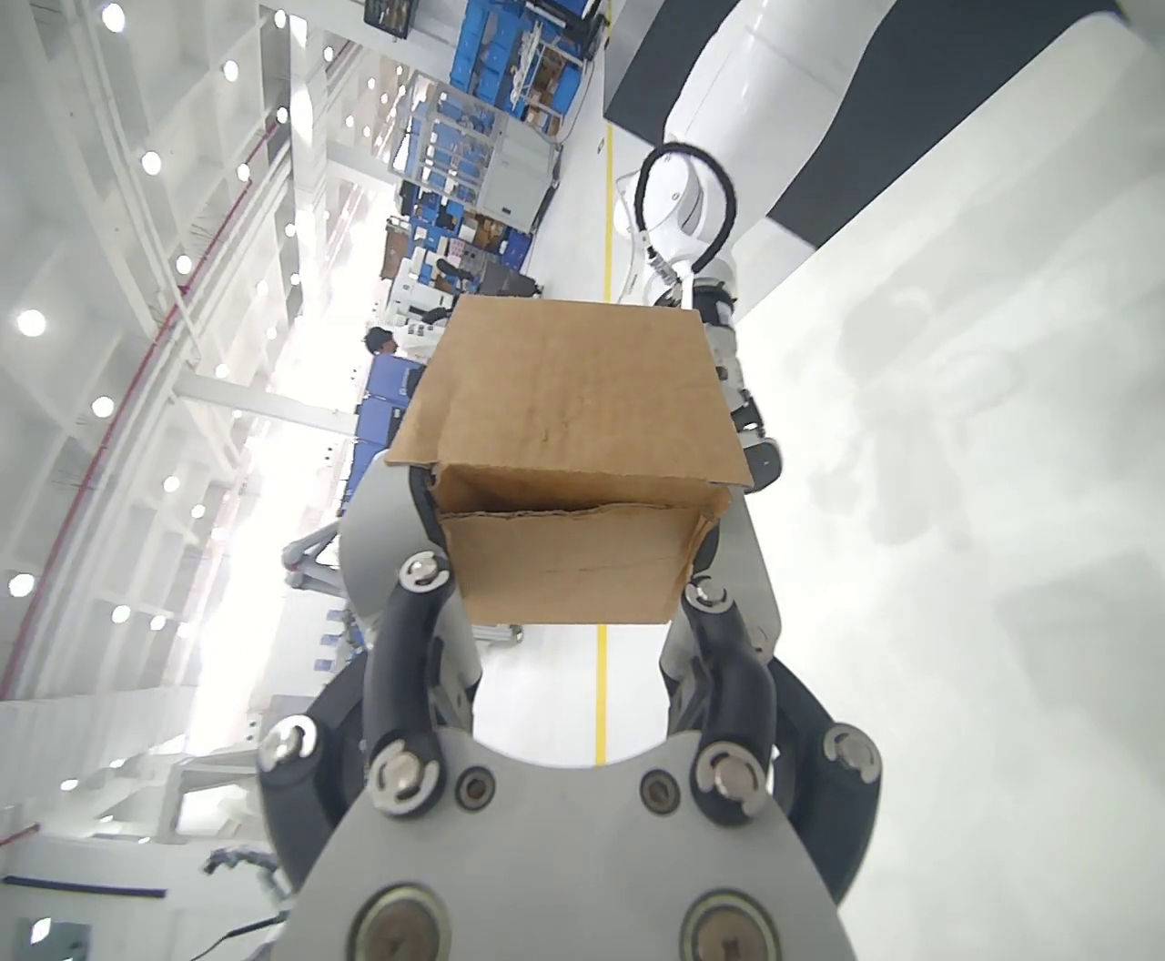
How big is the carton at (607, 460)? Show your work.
True size ≈ 8.3 cm
Edges: (385, 460), (745, 460)
Size in pixels = 745 - 385 = 360 px
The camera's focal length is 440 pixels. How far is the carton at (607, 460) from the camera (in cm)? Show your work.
Distance = focal length × true size / size in pixels = 440 × 8.3 / 360 = 10.1 cm
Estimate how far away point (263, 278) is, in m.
6.653
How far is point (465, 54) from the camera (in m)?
5.132
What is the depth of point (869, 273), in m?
0.513
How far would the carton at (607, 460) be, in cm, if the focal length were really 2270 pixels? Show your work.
Distance = focal length × true size / size in pixels = 2270 × 8.3 / 360 = 52.3 cm
